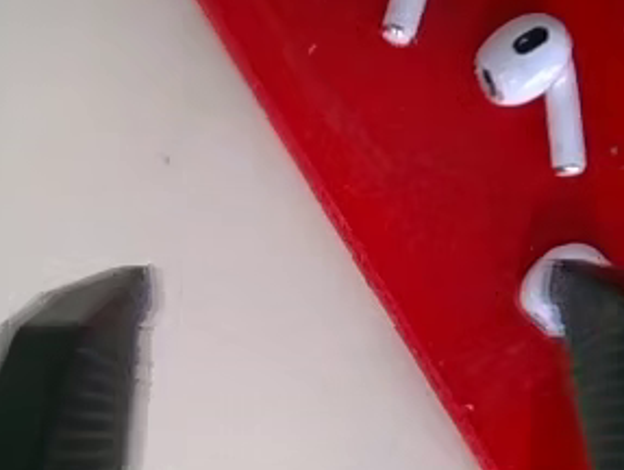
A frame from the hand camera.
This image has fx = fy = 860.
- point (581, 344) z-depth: 4 inches
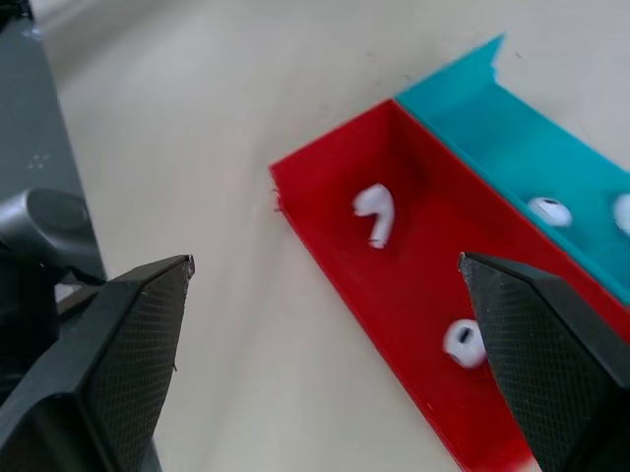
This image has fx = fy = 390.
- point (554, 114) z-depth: 9 inches
